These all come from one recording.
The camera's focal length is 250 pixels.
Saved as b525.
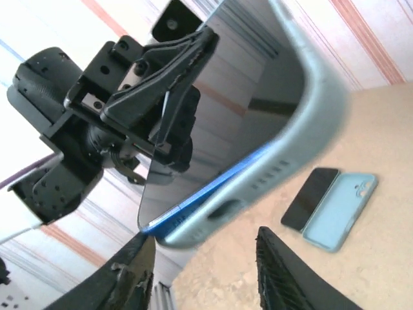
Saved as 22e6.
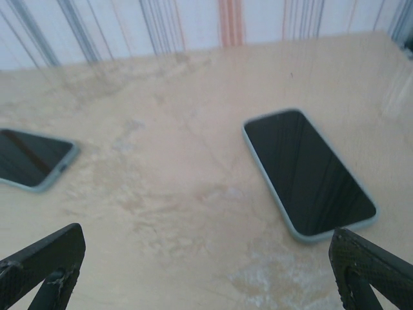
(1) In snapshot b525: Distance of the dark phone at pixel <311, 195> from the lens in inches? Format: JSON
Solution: {"estimate_in": 19.7}
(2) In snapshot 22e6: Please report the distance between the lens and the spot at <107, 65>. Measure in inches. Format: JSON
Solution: {"estimate_in": 18.3}
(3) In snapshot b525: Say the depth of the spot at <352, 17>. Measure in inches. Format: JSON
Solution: {"estimate_in": 19.9}
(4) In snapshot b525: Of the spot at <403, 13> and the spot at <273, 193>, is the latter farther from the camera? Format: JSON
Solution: {"estimate": true}
